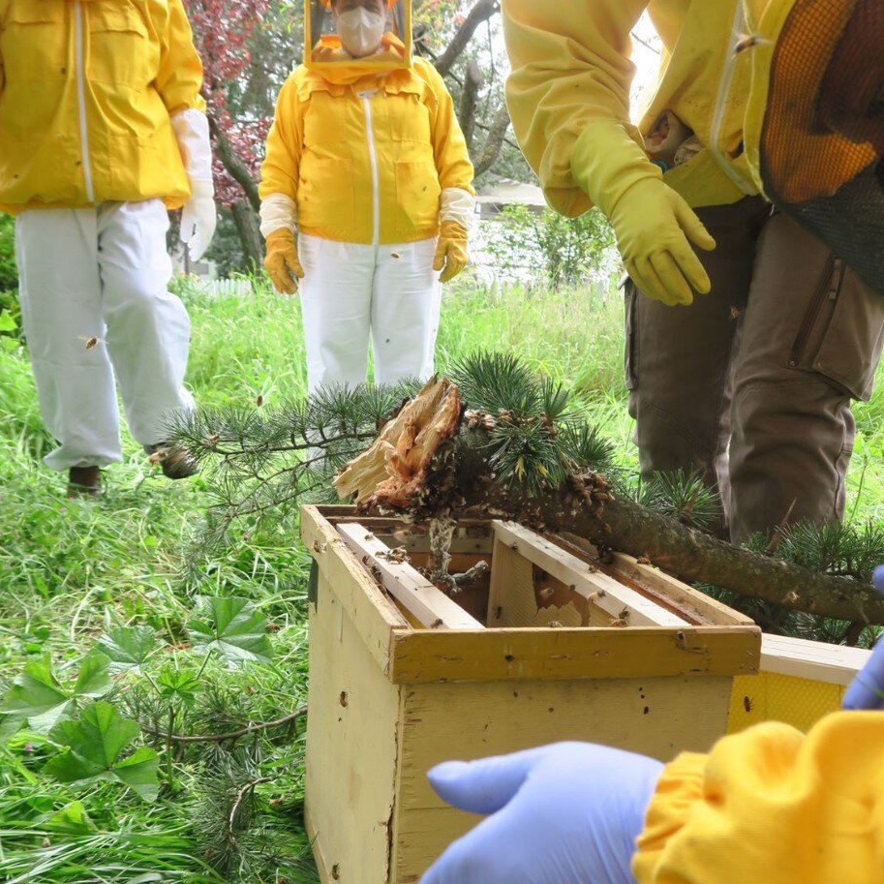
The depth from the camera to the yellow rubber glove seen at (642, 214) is 6.6 ft.
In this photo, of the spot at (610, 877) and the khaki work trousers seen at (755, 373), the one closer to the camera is the spot at (610, 877).
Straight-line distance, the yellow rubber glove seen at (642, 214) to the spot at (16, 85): 8.3 ft.
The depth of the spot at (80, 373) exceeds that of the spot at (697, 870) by 10.3 ft.
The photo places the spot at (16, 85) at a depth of 12.5 ft.
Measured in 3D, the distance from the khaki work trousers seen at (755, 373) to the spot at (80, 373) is 8.1 ft.
